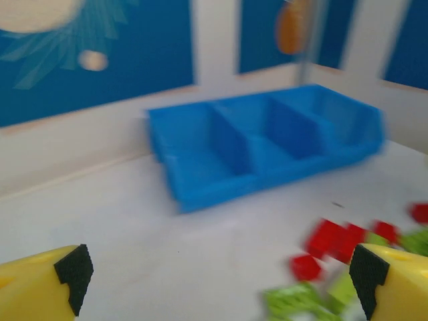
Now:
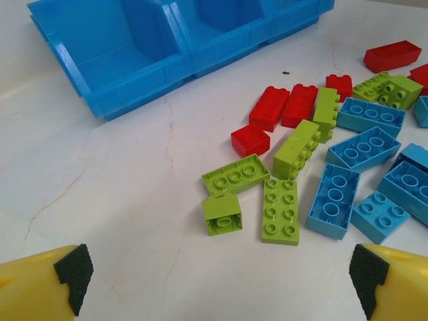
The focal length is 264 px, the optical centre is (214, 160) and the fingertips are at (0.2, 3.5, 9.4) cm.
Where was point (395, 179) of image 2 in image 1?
out of view
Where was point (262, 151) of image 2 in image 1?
[316, 280]
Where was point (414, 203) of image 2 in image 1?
out of view
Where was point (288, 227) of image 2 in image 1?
out of view
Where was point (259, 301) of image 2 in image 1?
out of view
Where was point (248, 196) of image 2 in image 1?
out of view
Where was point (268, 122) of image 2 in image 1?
[322, 253]
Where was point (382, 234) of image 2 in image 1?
out of view
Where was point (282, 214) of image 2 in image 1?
out of view
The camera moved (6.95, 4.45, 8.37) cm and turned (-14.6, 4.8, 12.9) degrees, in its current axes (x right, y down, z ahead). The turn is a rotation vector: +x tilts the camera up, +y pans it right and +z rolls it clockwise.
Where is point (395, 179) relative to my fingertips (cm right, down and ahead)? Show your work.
In image 1: out of view, so can't triangulate
Estimated depth ≈ 23.4 cm
Right of the camera ≈ 16.3 cm
Down from the camera ≈ 1.7 cm
From the fingertips = (right, down, depth) - fingertips = (16.3, 1.7, 23.4) - (0.2, 3.5, 9.4) = (16.1, -1.8, 14.0) cm
Is that point where the fingertips would close? no
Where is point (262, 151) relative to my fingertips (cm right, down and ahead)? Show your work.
In image 1: (316, 280)
Lens distortion: small
Corrected for the turn = (316, 280) rotated by (14.6, -4.8, -12.9) degrees = (300, 184)
Parallax in x = 300 - 262 = 38 px
Pixels from centre = 300 - 214 = 86 px
Depth = (focal length * move right - pixels from centre * move ahead) / parallax = (264 * 6.95 - 86 * 8.37) / 38 = (1834.8 - 719.82) / 38 = 1114.98 / 38 = 29.3 cm
Right of the camera = (x - centre x) * depth / focal length = (262 - 214) * 29.3 / 264 = 5.3 cm
Down from the camera = (y - centre y) * depth / focal length = (151 - 160) * 29.3 / 264 = -1.0 cm
From the fingertips = (right, down, depth) - fingertips = (5.3, -1.0, 29.3) - (0.2, 3.5, 9.4) = (5.1, -4.5, 19.9) cm
Is that point where the fingertips would close? no
